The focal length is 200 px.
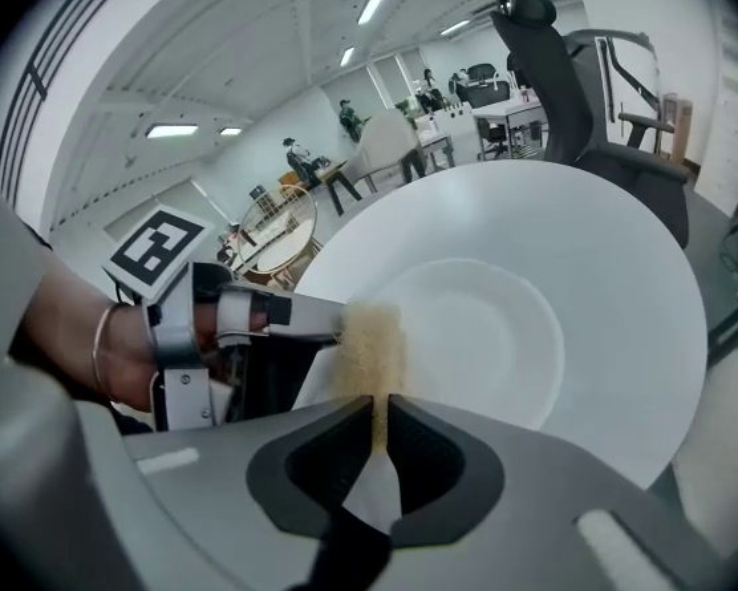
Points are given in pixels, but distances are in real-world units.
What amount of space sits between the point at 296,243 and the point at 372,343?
1.074 metres

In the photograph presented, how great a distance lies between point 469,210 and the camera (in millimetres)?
260

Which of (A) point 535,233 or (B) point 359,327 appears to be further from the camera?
(A) point 535,233

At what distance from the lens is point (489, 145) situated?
2050mm

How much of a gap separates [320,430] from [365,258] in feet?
0.870

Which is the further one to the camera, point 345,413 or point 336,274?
point 336,274

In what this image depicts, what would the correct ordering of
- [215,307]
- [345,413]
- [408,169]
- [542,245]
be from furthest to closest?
[408,169]
[542,245]
[215,307]
[345,413]

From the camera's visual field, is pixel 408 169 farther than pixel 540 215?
Yes

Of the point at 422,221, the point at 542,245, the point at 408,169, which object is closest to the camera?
the point at 542,245

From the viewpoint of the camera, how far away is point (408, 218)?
31.8 centimetres

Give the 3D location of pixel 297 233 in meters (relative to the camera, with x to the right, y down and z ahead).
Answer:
(-0.427, -0.373, 1.157)

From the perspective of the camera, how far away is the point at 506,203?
231mm

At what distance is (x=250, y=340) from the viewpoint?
0.402ft

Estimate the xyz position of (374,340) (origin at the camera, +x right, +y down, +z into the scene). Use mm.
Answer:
(4, 29, 128)

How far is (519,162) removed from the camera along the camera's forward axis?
0.264 meters

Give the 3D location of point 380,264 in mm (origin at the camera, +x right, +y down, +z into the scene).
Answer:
(16, -44, 285)

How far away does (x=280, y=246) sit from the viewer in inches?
45.97

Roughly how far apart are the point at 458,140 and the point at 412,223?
13.524ft

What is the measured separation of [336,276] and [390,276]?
9.8cm

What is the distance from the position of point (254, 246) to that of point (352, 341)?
1651 mm

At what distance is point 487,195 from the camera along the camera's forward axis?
25.9cm

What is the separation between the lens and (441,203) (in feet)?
0.984

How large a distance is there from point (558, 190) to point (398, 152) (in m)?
0.815
